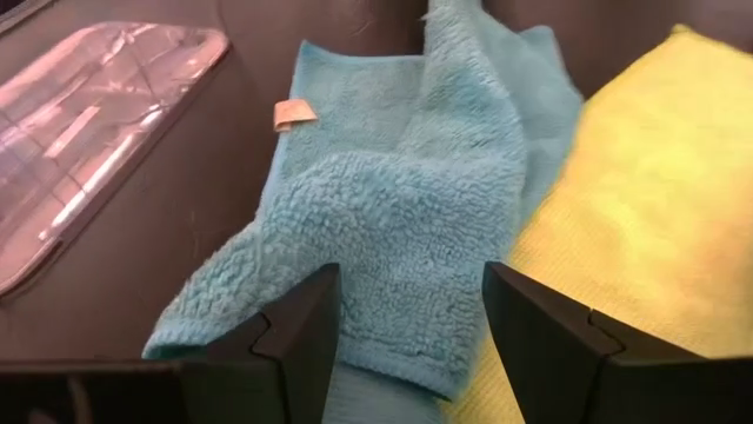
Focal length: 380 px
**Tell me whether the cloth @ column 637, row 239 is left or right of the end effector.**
right

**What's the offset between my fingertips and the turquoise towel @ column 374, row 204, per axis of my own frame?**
left 0.5 inches / up 0.5 inches / forward 1.4 inches

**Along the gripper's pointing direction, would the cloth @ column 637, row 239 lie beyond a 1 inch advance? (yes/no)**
yes

